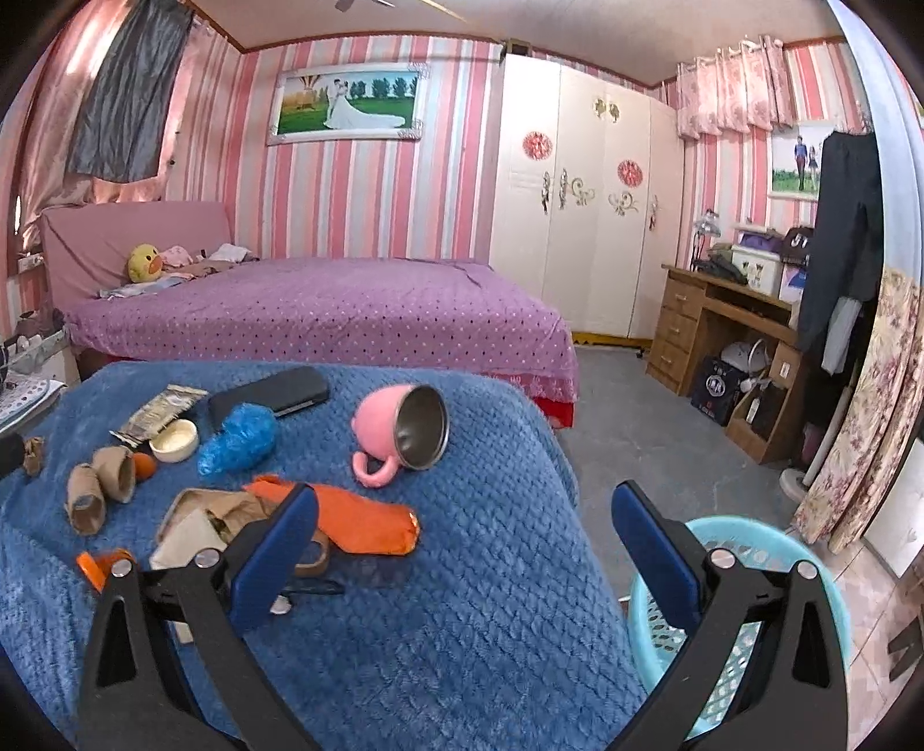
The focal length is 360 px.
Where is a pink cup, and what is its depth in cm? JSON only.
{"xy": [409, 426], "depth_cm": 36.9}
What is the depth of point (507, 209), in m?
2.198
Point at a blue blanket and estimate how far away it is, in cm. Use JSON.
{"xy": [492, 637], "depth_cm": 17.3}
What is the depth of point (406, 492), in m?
0.292
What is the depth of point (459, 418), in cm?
40.2
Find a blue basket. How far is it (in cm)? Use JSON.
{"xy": [649, 635], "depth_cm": 16.4}
